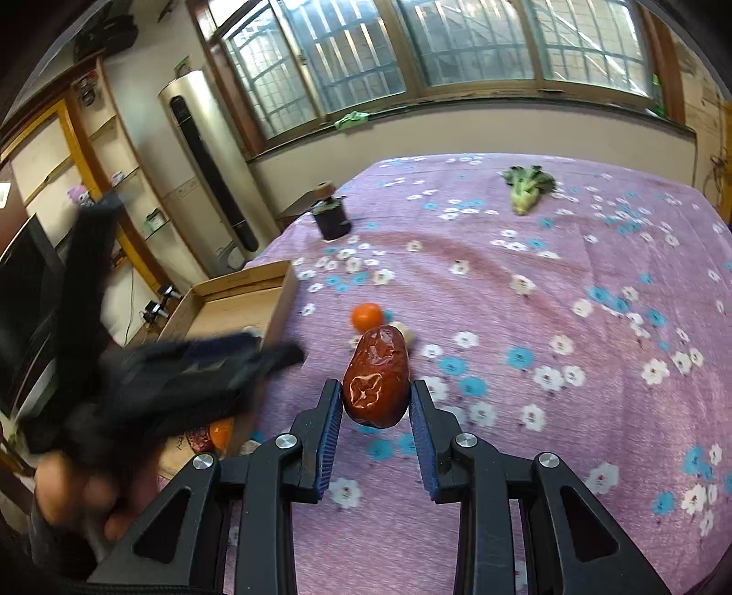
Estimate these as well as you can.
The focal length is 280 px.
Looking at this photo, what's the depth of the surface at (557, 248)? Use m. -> 0.279 m.
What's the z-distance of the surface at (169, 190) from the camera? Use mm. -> 1581 mm.
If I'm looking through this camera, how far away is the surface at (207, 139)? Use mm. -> 1361 mm.
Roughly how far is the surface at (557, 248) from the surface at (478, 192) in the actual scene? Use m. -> 0.207 m.
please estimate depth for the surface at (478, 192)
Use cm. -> 43.4 cm.
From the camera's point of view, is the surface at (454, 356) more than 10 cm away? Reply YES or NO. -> YES.
